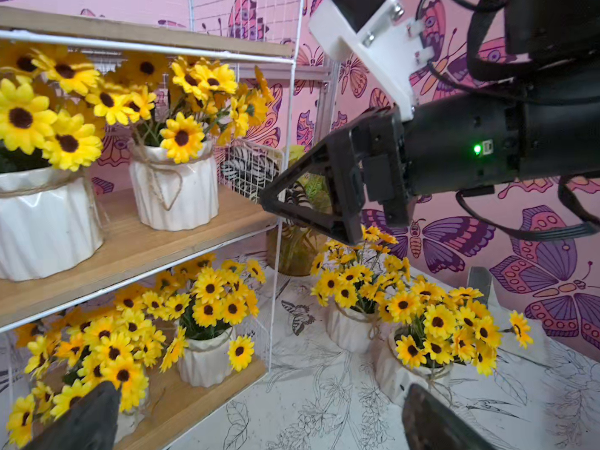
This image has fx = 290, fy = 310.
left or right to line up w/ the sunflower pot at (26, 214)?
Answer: Left.
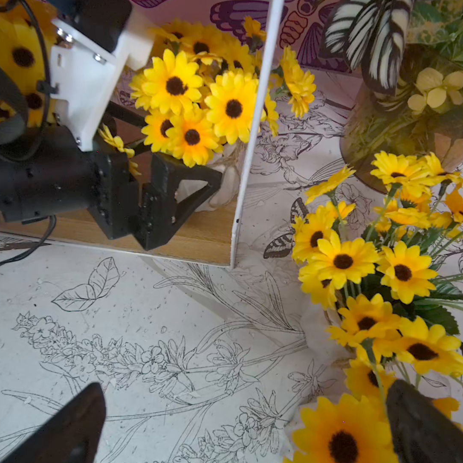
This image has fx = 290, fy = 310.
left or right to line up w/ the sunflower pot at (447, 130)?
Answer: Right.
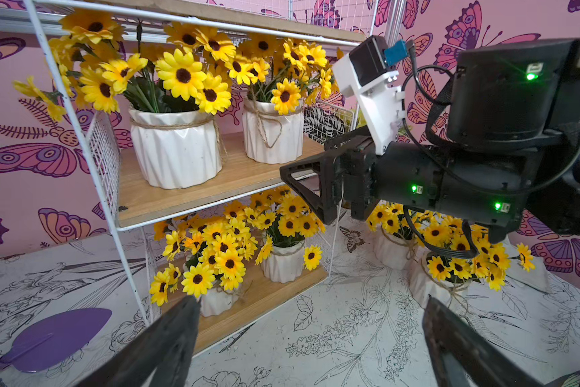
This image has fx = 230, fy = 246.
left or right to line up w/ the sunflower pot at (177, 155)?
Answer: Left.
